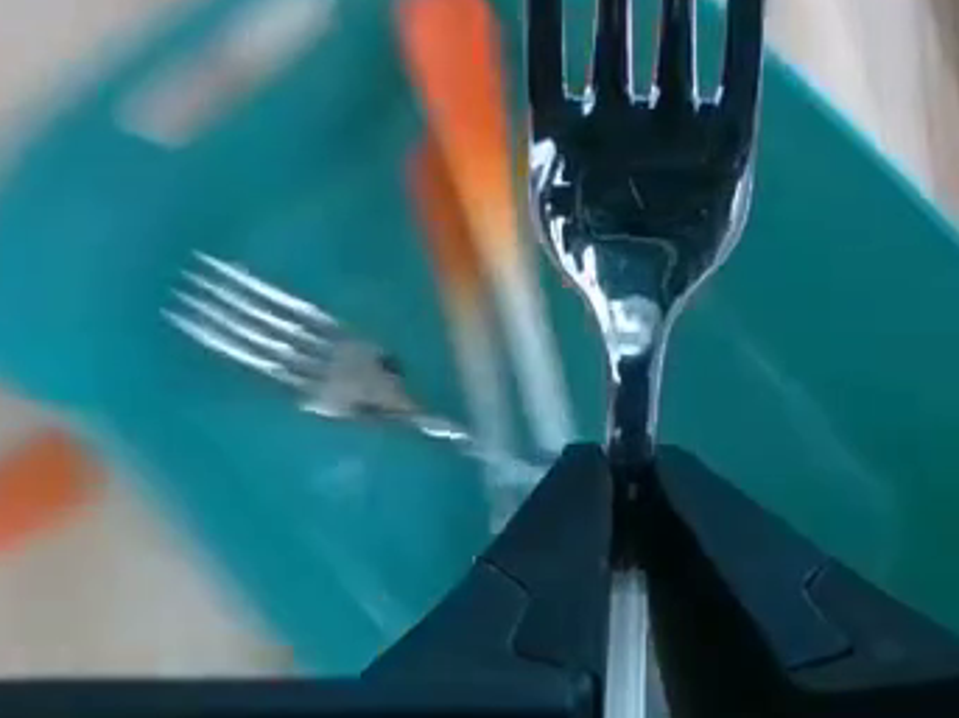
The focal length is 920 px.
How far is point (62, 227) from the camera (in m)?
0.175
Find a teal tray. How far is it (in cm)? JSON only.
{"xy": [887, 398], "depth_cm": 21.9}
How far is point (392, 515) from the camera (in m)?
0.226
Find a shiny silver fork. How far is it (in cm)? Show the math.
Position in the image: (236, 314)
Edge pixels: (334, 417), (377, 348)
Size in pixels = sqrt((377 - 334)^2 + (417 - 348)^2) = 81 px
Physical size ≈ 2.0 cm
Depth = focal length * physical size / size in pixels = 920 * 2.0 / 81 = 22.7 cm
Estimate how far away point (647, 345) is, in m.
0.101
